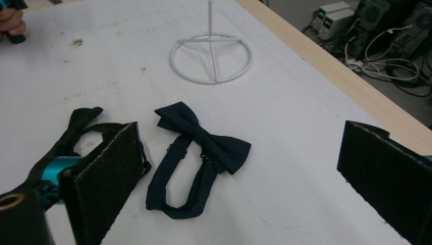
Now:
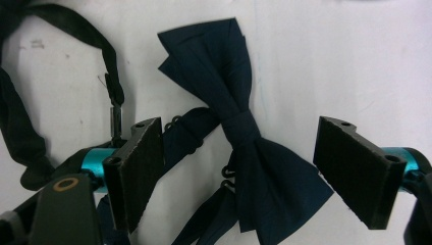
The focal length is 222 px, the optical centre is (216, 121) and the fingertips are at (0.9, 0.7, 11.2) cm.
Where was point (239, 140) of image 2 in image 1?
[201, 139]
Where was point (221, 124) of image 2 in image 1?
[192, 138]
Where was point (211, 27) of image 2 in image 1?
[173, 105]
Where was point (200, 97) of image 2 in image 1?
[178, 131]
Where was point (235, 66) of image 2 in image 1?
[188, 115]
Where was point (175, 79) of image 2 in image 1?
[166, 127]
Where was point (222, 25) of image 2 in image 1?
[177, 104]
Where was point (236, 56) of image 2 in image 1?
[187, 112]
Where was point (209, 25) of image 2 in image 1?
[172, 105]
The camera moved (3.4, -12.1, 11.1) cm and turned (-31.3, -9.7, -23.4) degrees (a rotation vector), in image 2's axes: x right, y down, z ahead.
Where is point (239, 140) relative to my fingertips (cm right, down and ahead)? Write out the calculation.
In image 1: (201, 139)
Lens distortion: small
Without the rotation = (201, 139) rotated by (31.3, 9.7, 23.4) degrees = (260, 13)
Disparity in y = 13 − 140 = -127 px
Pixels from centre = 13 − 121 = -108 px
Depth = (focal length × move down − pixels from centre × move ahead) / disparity = (222 × (-12.1) − (-108) × 11.1) / (-127) = (-2686.2 − (-1198.8)) / (-127) = -1487.4 / (-127) = 11.7 cm
Right of the camera = (x − centre x) × depth / focal length = (239 − 216) × 11.7 / 222 = 1.2 cm
Down from the camera = (y − centre y) × depth / focal length = (140 − 121) × 11.7 / 222 = 1.0 cm
From the fingertips = (right, down, depth) − fingertips = (1.2, 1.0, 11.7) − (0.9, 0.7, 11.2) = (0.3, 0.3, 0.5) cm
Between the fingers? yes
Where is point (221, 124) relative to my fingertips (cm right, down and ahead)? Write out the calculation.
In image 1: (192, 138)
Lens distortion: small
Without the rotation = (192, 138) rotated by (31.3, 9.7, 23.4) degrees = (251, 7)
Disparity in y = 7 − 124 = -117 px
Pixels from centre = 7 − 121 = -114 px
Depth = (focal length × move down − pixels from centre × move ahead) / disparity = (222 × (-12.1) − (-114) × 11.1) / (-117) = (-2686.2 − (-1265.4)) / (-117) = -1420.8 / (-117) = 12.1 cm
Right of the camera = (x − centre x) × depth / focal length = (221 − 216) × 12.1 / 222 = 0.3 cm
Down from the camera = (y − centre y) × depth / focal length = (124 − 121) × 12.1 / 222 = 0.2 cm
From the fingertips = (right, down, depth) − fingertips = (0.3, 0.2, 12.1) − (0.9, 0.7, 11.2) = (-0.6, -0.5, 0.9) cm
Between the fingers? maybe
